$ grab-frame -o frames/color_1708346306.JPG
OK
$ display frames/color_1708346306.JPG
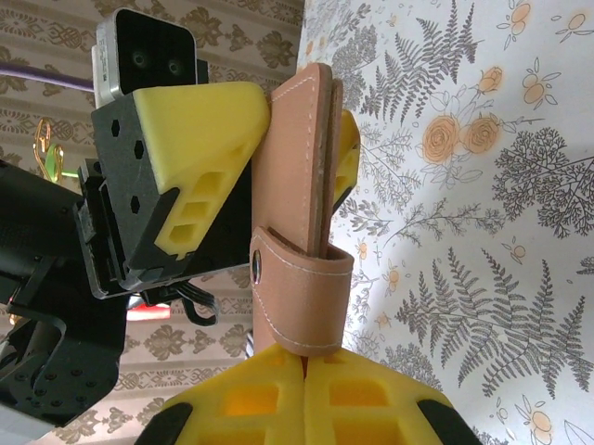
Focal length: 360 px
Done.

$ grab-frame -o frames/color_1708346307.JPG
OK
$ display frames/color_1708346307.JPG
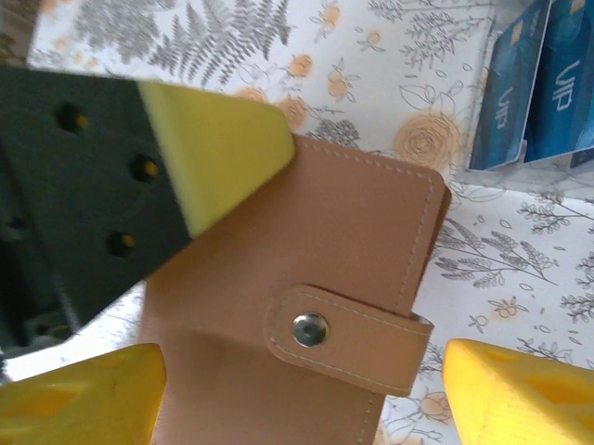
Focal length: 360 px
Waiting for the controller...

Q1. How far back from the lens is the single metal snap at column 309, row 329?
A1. 0.102 m

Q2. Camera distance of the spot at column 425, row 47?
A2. 0.241 m

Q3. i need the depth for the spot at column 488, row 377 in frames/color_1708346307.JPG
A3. 0.073 m

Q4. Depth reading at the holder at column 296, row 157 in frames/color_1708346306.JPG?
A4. 0.088 m

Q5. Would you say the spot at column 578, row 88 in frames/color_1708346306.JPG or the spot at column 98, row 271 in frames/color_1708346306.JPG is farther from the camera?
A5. The spot at column 578, row 88 in frames/color_1708346306.JPG

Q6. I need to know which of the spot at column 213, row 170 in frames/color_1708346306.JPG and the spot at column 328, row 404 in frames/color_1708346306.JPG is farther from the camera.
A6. The spot at column 213, row 170 in frames/color_1708346306.JPG

